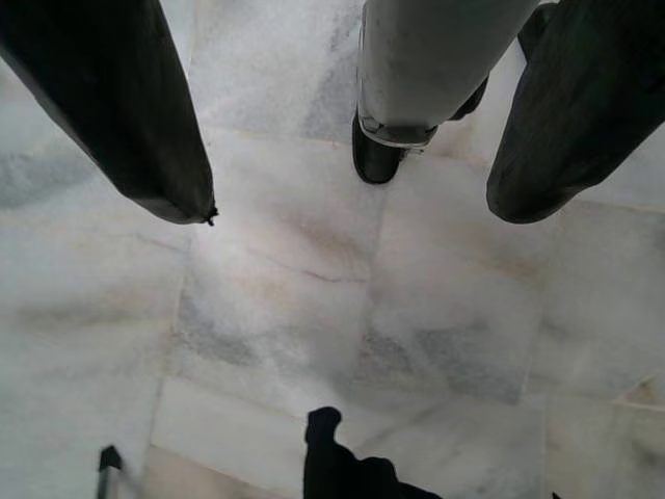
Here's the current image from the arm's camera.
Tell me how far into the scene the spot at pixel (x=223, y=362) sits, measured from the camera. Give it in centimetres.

The spot at pixel (x=223, y=362) sits about 62.6 centimetres away.

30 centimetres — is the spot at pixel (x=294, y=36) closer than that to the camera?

no

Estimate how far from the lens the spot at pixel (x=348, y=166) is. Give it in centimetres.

Close to 60.9 centimetres.

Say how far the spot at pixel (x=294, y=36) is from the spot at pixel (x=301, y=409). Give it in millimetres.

Approximately 550 millimetres.

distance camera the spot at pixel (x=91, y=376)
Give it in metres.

Somewhere near 0.629 metres.

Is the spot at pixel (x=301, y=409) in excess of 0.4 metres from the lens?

yes

